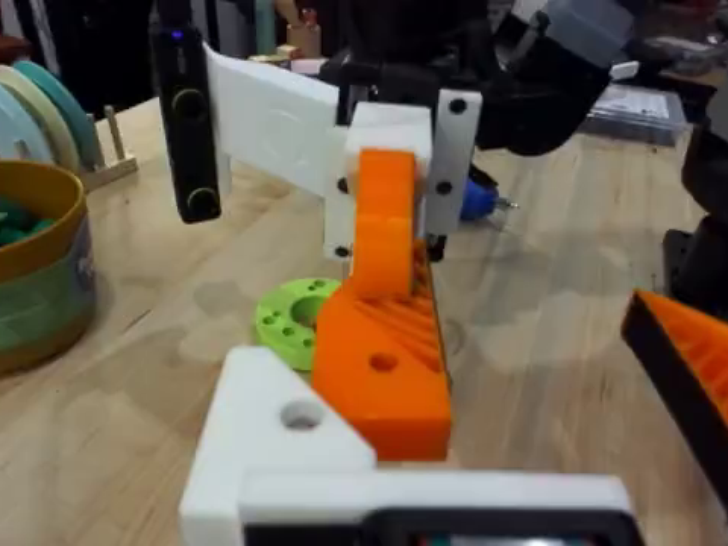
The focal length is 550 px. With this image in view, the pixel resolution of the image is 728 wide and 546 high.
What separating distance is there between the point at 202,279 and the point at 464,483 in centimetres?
39.5

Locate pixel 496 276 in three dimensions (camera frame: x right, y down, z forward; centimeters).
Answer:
(12.0, 0.3, 49.4)

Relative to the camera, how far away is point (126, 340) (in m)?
0.403

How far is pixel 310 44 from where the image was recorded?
989 mm

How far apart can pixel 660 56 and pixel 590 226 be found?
748mm

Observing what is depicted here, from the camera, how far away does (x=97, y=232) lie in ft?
1.701

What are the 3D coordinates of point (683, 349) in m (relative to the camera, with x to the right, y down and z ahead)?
(0.113, 0.027, 0.194)

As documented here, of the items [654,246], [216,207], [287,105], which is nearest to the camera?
[287,105]

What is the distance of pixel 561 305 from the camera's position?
464mm

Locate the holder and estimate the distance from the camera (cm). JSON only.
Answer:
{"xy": [281, 322], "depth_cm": 39.9}

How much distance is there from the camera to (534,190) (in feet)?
2.095

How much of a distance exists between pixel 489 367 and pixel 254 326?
17.9cm

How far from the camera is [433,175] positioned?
0.256 metres

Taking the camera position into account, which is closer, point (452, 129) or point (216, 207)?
point (452, 129)

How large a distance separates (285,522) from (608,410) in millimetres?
332

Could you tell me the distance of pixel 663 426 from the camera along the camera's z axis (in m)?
0.365

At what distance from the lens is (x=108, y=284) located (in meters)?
0.455

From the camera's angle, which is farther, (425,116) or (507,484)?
(425,116)
